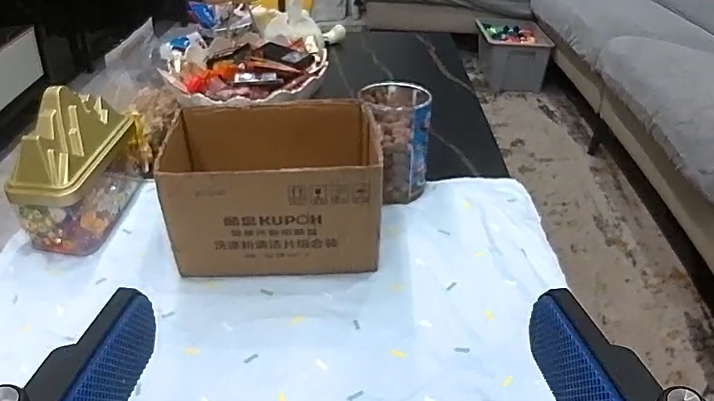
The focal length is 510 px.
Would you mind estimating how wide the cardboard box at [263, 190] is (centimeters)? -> 22.7
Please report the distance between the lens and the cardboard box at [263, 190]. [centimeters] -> 50.4
